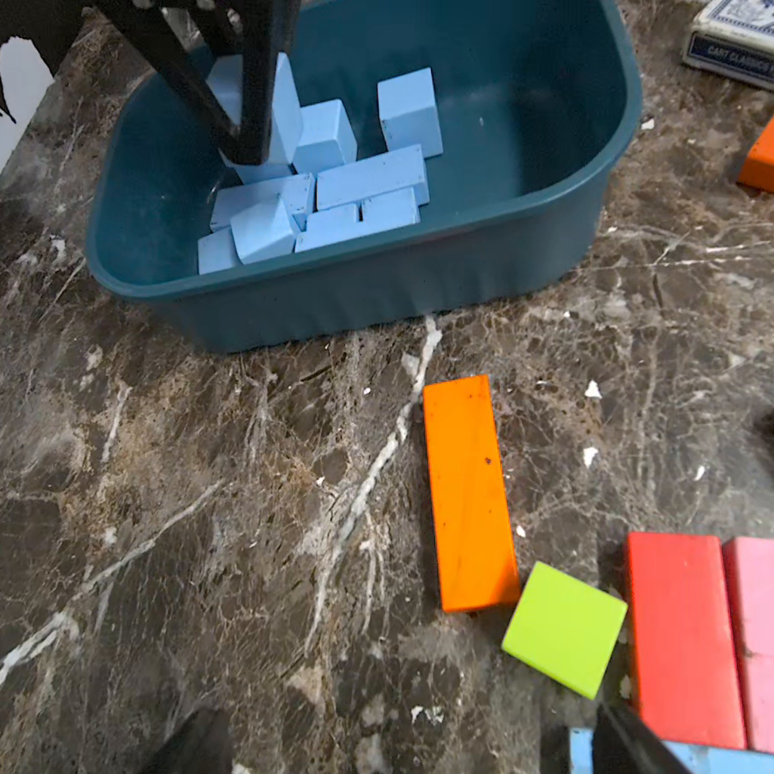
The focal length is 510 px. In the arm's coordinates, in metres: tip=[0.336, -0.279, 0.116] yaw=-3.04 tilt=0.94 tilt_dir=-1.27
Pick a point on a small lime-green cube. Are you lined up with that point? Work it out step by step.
Small lime-green cube: pixel (568, 618)
Going straight down, the gripper lands at: (476, 713)
Gap right in the picture ≈ 0.035 m
Gap up in the picture ≈ 0.027 m
Picture right, in the arm's axes = (cos(yaw), sin(yaw)) = (cos(-3.04), sin(-3.04)) = (-0.995, -0.101)
Picture up, in the arm's axes = (-sin(yaw), cos(yaw)) = (0.101, -0.995)
Move = gap right × picture right + gap up × picture up = 0.035 × (-0.995, -0.101) + 0.027 × (0.101, -0.995) = (-0.032, -0.030) m
Target = tip + move = (0.336, -0.279) + (-0.032, -0.030) = (0.304, -0.309) m
Distance to move = √((-0.032)² + (-0.030)²) = 0.044 m
Lined up (within 0.02 m)? 0.044 ≥ 0.02, so no
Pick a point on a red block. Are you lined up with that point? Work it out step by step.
Red block: pixel (683, 658)
Going straight down, the gripper lands at: (476, 713)
Gap right in the picture ≈ 0.069 m
Gap up in the picture ≈ 0.015 m
Picture right, in the arm's axes = (cos(yaw), sin(yaw)) = (cos(-3.04), sin(-3.04)) = (-0.995, -0.101)
Picture up, in the arm's axes = (-sin(yaw), cos(yaw)) = (0.101, -0.995)
Move = gap right × picture right + gap up × picture up = 0.069 × (-0.995, -0.101) + 0.015 × (0.101, -0.995) = (-0.067, -0.022) m
Target = tip + move = (0.336, -0.279) + (-0.067, -0.022) = (0.269, -0.301) m
Distance to move = √((-0.067)² + (-0.022)²) = 0.071 m
Lined up (within 0.02 m)? 0.071 ≥ 0.02, so no
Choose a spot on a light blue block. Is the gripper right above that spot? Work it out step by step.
Light blue block: pixel (407, 92)
Going straight down, the gripper lands at: (476, 713)
Gap right in the picture ≈ -0.013 m
Gap up in the picture ≈ 0.280 m
Picture right, in the arm's axes = (cos(yaw), sin(yaw)) = (cos(-3.04), sin(-3.04)) = (-0.995, -0.101)
Picture up, in the arm's axes = (-sin(yaw), cos(yaw)) = (0.101, -0.995)
Move = gap right × picture right + gap up × picture up = -0.013 × (-0.995, -0.101) + 0.280 × (0.101, -0.995) = (0.041, -0.277) m
Target = tip + move = (0.336, -0.279) + (0.041, -0.277) = (0.377, -0.556) m
Distance to move = √(0.041² + (-0.277)²) = 0.280 m
Lined up (within 0.02 m)? 0.280 ≥ 0.02, so no
